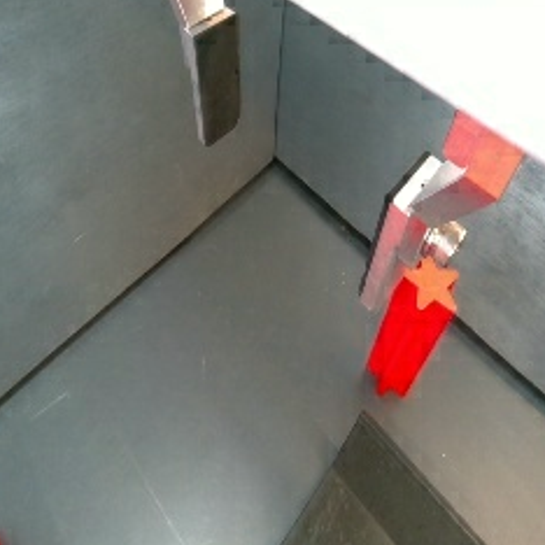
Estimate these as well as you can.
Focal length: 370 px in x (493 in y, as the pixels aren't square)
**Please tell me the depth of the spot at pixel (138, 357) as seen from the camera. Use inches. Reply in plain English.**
Along the camera's viewing axis, the spot at pixel (138, 357) is 12.1 inches out.

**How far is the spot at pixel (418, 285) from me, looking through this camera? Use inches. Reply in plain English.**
Along the camera's viewing axis, the spot at pixel (418, 285) is 8.7 inches out.

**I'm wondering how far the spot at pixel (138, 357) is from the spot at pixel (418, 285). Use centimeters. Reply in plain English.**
The actual distance between the spot at pixel (418, 285) and the spot at pixel (138, 357) is close to 22.5 centimeters.

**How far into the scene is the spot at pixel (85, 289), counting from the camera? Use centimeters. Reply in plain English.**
In camera coordinates, the spot at pixel (85, 289) has a depth of 31.2 centimeters.

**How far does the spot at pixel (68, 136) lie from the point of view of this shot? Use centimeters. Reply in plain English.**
In this image, the depth of the spot at pixel (68, 136) is roughly 29.9 centimeters.

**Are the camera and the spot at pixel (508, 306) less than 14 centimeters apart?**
no

